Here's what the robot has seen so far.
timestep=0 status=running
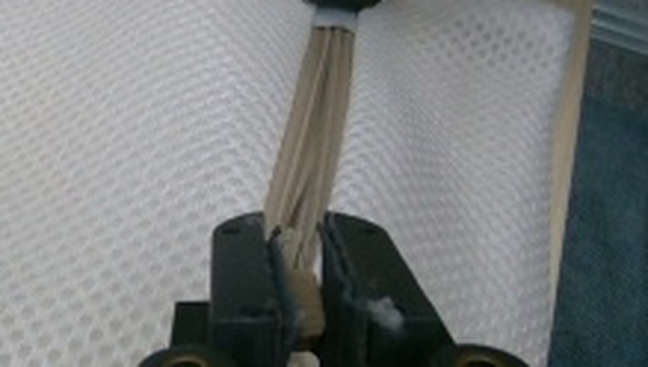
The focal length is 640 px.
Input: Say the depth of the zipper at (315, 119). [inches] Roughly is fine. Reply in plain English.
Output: Approximately 7 inches.
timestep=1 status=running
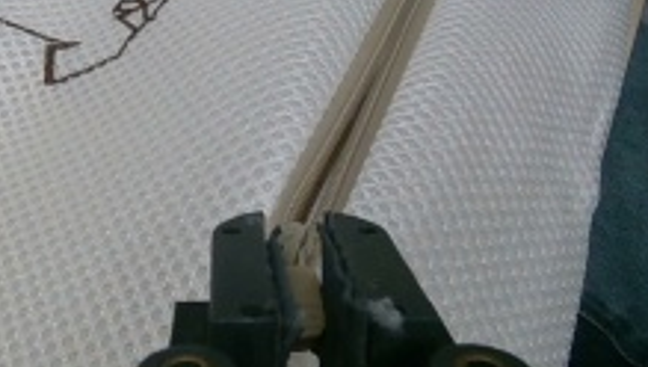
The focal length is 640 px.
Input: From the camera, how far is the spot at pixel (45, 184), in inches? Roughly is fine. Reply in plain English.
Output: I'd estimate 6 inches.
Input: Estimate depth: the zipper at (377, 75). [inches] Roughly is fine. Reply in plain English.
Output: 8 inches, roughly.
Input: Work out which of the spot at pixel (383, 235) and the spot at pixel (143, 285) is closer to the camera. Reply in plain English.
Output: The spot at pixel (383, 235) is closer.
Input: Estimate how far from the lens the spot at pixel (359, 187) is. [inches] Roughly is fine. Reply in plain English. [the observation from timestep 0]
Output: 7 inches or so.
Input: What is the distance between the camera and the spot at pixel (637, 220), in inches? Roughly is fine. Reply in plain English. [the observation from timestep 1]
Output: Around 12 inches.
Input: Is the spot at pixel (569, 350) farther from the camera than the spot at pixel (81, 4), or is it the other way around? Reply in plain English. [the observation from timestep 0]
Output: My answer is the spot at pixel (569, 350).
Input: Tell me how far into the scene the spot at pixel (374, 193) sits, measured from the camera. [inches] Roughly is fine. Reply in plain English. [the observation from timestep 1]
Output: 7 inches, roughly.
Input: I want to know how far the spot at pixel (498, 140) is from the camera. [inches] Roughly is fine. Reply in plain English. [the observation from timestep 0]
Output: Estimated at 7 inches.
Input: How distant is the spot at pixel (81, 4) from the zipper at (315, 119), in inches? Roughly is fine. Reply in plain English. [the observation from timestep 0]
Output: Best guess: 3 inches.
